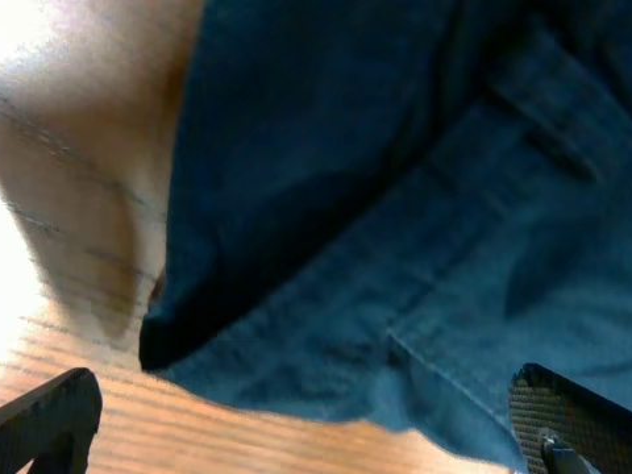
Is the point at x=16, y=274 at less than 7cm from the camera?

No.

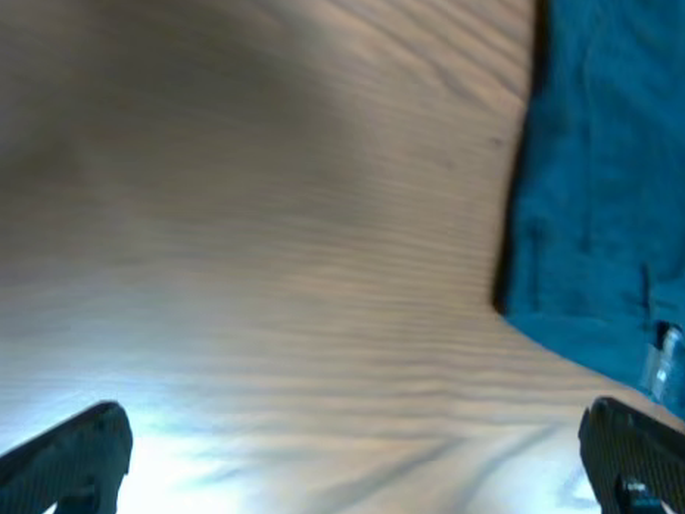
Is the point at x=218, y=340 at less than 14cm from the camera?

No.

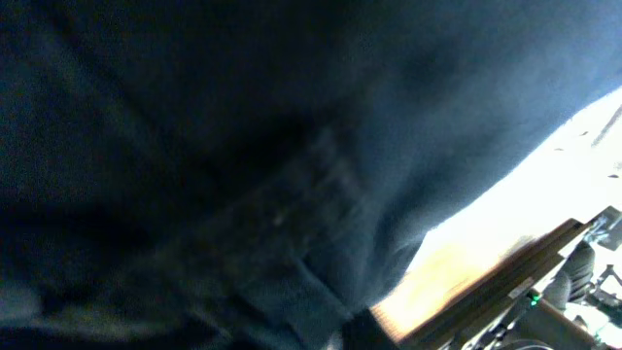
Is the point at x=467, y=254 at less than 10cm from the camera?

No.

